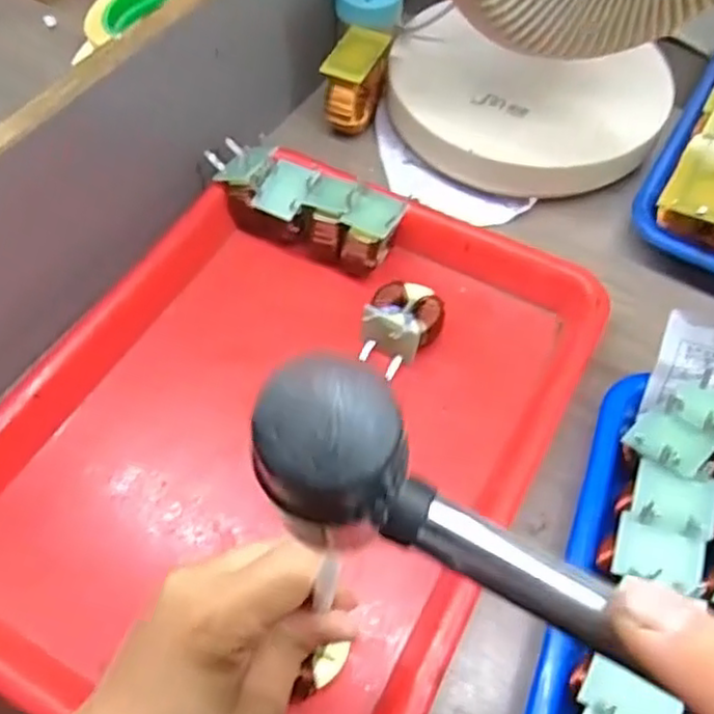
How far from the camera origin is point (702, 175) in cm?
41.0

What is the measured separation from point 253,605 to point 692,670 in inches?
5.89

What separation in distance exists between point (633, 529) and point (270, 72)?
368 mm

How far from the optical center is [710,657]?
122 mm

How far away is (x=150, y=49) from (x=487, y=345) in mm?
246

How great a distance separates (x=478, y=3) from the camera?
376 millimetres

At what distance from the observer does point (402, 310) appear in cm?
40.4

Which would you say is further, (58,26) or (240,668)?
(58,26)

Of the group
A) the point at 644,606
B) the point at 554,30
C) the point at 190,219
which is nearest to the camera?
the point at 644,606

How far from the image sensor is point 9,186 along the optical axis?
1.106 feet

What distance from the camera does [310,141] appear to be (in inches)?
20.57

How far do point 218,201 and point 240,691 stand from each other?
29.9 centimetres

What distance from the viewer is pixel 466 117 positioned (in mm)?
467

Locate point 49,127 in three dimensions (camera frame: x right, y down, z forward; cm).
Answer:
(-14.7, -11.0, 34.1)

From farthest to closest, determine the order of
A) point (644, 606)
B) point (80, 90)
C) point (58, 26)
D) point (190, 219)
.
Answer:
point (58, 26)
point (190, 219)
point (80, 90)
point (644, 606)

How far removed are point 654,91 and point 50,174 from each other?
1.254 feet

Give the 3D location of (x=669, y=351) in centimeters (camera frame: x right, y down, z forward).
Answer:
(15.9, -0.3, 36.3)

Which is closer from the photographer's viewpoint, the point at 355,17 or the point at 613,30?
the point at 613,30

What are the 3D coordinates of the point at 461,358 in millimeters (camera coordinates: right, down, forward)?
(61, 1, 416)

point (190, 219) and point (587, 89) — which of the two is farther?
point (587, 89)

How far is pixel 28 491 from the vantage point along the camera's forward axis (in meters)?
0.365

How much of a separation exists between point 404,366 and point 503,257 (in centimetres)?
9.5

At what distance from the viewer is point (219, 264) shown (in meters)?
0.441
